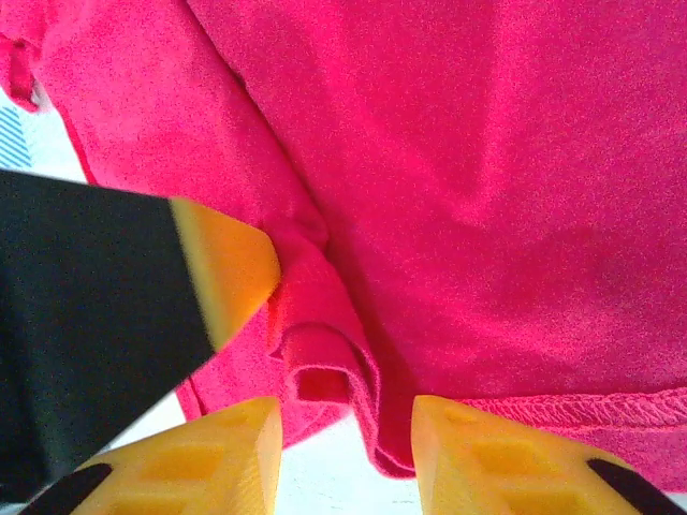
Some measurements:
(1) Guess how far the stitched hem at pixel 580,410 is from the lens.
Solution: about 9.5 cm
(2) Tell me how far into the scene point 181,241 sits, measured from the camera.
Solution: about 9.1 cm
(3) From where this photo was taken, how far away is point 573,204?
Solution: about 8.9 cm
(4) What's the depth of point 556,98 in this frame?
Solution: about 8.7 cm
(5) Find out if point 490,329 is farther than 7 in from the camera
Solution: no
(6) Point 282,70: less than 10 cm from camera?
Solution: no
